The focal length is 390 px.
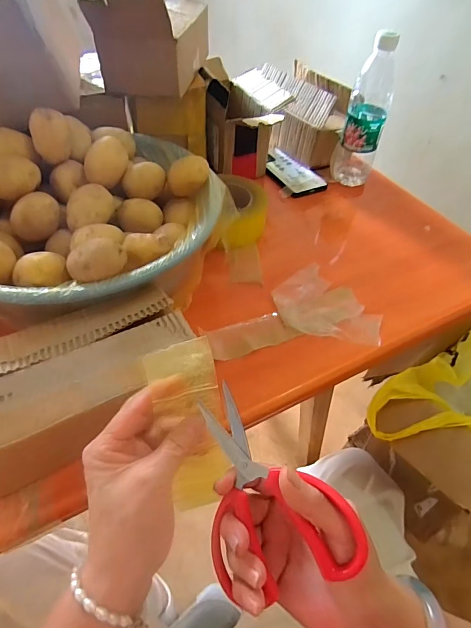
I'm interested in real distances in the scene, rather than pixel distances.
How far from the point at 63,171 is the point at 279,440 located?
0.884m

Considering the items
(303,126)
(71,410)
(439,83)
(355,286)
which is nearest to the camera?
(71,410)

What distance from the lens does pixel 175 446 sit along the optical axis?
0.266 metres

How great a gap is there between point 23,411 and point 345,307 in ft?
1.229

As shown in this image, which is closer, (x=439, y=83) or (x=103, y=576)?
(x=103, y=576)

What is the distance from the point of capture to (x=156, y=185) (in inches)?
18.77

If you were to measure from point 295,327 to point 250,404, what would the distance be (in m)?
0.121

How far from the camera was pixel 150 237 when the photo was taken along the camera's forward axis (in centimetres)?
39.5

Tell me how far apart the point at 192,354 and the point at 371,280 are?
327 millimetres

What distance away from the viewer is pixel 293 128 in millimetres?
702

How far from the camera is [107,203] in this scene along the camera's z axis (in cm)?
43.8

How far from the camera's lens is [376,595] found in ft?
0.801

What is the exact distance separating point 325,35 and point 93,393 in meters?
1.456

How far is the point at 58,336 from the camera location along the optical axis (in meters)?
0.361

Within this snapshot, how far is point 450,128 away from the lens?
1054 mm

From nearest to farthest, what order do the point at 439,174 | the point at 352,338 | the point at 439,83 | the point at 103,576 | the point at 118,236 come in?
the point at 103,576 → the point at 118,236 → the point at 352,338 → the point at 439,83 → the point at 439,174

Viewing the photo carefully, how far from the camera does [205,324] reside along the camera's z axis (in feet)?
1.511

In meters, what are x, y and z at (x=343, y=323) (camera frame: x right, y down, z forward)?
(0.135, 0.011, 0.483)

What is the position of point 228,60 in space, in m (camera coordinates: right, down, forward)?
(-0.033, -1.116, 1.707)

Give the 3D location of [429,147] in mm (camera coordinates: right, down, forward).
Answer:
(567, -487, 1128)

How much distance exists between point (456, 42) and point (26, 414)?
1231mm

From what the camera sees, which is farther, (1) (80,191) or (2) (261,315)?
(2) (261,315)

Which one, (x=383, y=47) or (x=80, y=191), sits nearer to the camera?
(x=80, y=191)
